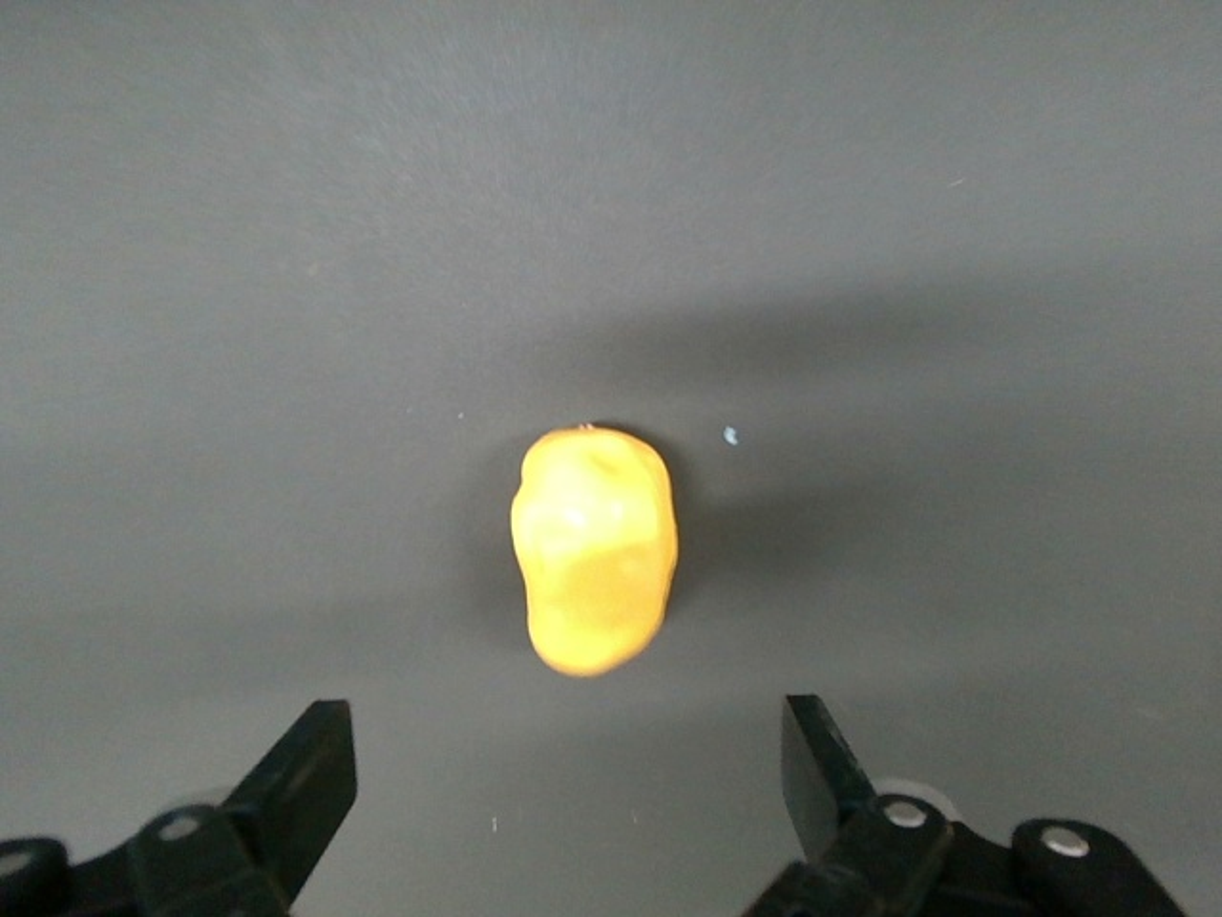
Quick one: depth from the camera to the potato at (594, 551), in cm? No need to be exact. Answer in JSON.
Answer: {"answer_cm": 25}
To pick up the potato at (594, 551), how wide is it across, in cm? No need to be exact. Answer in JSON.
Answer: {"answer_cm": 6}
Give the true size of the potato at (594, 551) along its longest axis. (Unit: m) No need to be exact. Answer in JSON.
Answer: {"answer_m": 0.09}
